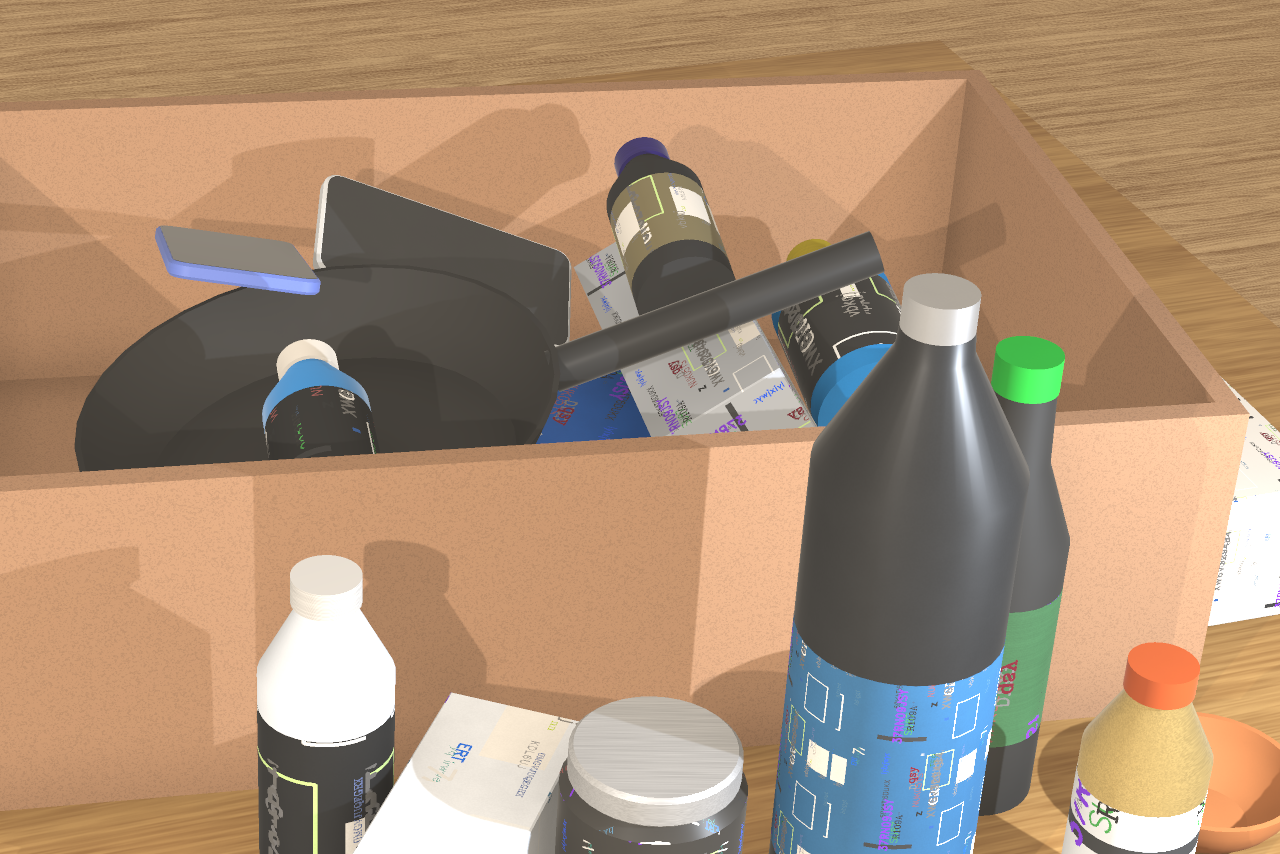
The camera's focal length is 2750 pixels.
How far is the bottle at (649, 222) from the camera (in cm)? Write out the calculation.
True size: about 5.1 cm
Opposite edges: (614, 235), (707, 201)
Size in the image = sqrt((707 - 614)^2 + (235 - 201)^2) = 99 px
Distance = focal length * true size / size in the image = 2750 * 5.1 / 99 = 141.7 cm
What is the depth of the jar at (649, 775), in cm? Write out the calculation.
True size: about 7.9 cm
Opposite edges: (559, 775), (744, 775)
Size in the image = 744 - 559 = 185 px
Distance = focal length * true size / size in the image = 2750 * 7.9 / 185 = 117.4 cm
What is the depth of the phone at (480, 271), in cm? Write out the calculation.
True size: about 15.0 cm
Opposite edges: (317, 218), (570, 300)
Size in the image = sqrt((570 - 317)^2 + (300 - 218)^2) = 266 px
Distance = focal length * true size / size in the image = 2750 * 15.0 / 266 = 155.1 cm
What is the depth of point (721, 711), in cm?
130.3
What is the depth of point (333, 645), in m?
1.137
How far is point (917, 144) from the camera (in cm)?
161.6
